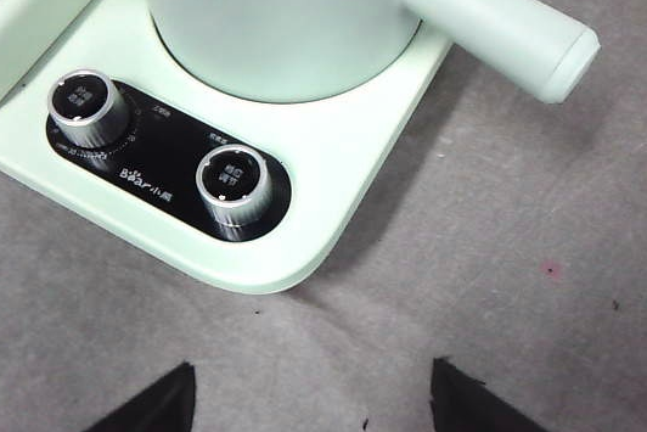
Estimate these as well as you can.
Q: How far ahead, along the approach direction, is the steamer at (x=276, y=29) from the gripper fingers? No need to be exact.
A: About 15 centimeters, forward only.
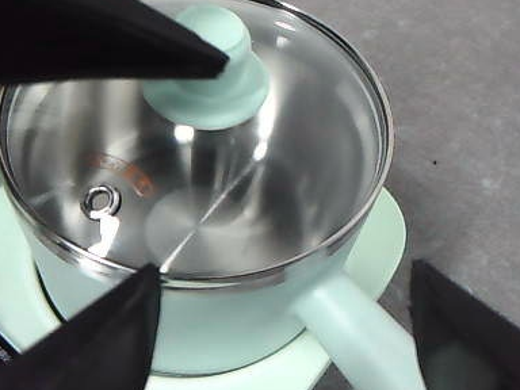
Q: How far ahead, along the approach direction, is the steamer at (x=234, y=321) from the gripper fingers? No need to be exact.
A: About 8 centimeters, forward only.
